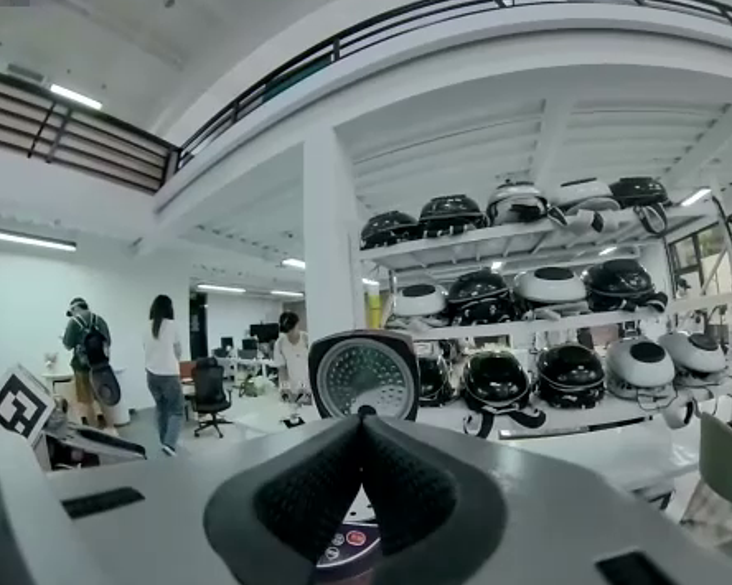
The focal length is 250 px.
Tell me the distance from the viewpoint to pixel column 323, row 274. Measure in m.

1.27 m.

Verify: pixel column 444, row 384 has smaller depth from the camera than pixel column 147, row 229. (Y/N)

Y.

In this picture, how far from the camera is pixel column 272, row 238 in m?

3.70 m.

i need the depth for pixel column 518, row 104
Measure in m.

1.39 m.

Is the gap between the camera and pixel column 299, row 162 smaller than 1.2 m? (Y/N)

N.

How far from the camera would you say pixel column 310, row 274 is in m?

1.30 m.

